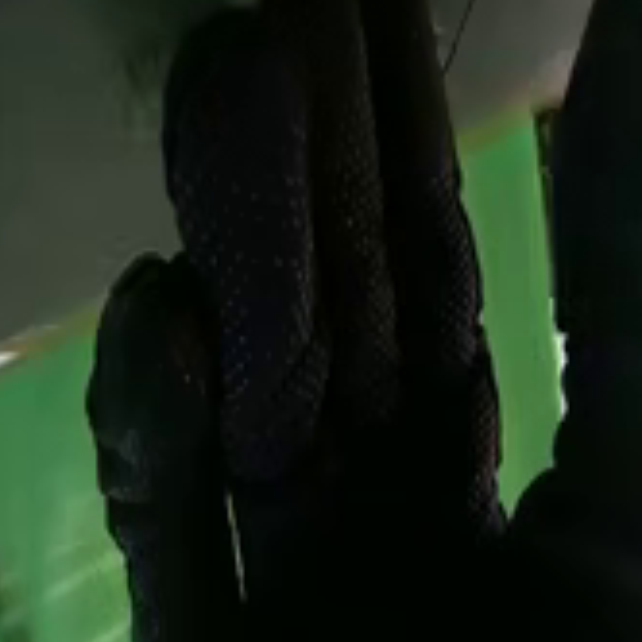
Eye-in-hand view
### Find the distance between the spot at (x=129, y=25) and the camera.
11.5 cm.

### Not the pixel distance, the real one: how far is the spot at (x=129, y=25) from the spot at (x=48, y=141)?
4.6 cm.

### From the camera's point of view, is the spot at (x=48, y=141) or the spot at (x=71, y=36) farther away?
The spot at (x=48, y=141).

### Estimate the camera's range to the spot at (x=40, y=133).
13.7 cm.

